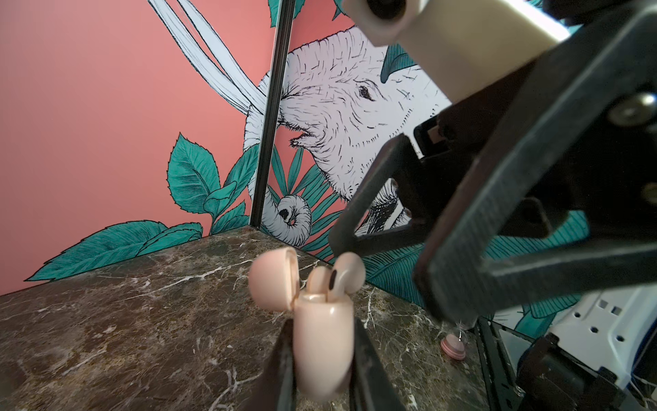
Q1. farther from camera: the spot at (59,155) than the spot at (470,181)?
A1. Yep.

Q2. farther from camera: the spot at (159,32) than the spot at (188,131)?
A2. Nope.

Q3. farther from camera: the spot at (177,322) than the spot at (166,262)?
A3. Nope.

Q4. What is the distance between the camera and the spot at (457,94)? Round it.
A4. 12 centimeters.

